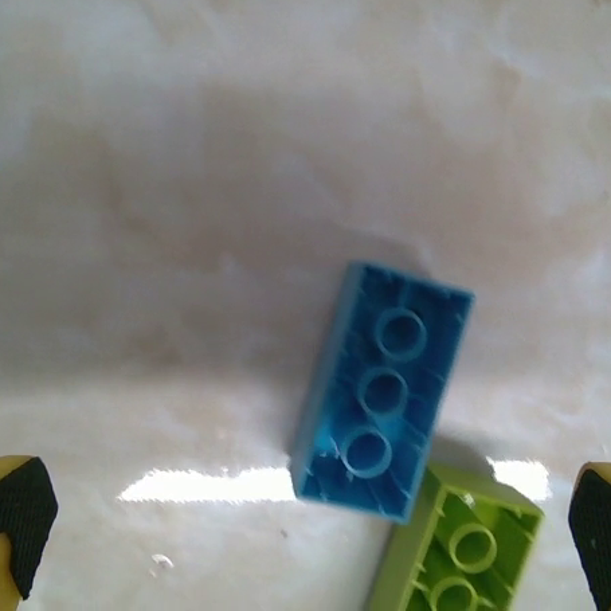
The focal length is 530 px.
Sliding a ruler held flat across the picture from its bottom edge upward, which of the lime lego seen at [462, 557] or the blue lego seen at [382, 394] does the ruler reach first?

The lime lego

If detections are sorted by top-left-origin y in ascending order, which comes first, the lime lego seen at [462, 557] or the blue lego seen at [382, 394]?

The blue lego

